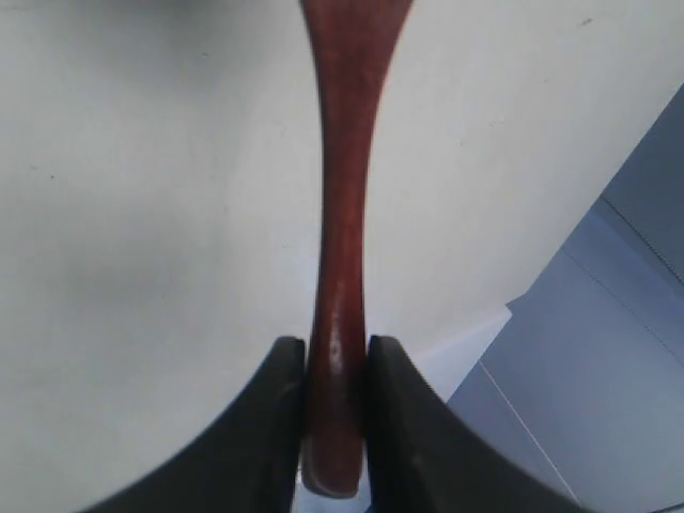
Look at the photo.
> hey which is further back, the spot at pixel (305, 65) or the spoon at (347, 160)
spot at pixel (305, 65)
> Is it the spot at pixel (356, 188) or the spot at pixel (228, 106) that's farther from the camera?
spot at pixel (228, 106)
> distance from camera to the spot at pixel (337, 22)? (in millimetres) Number only.
84
> Looking at this photo, what's the depth of the spot at pixel (666, 81)? (in millimetres) Number only.
391
> Taking depth into account, what's the distance between the spoon at (347, 160) and the spot at pixel (356, 188)? (in millimetres) Number only.
6
> The spot at pixel (602, 137) closer than 200 mm to the lens? Reply YES or NO.
NO.
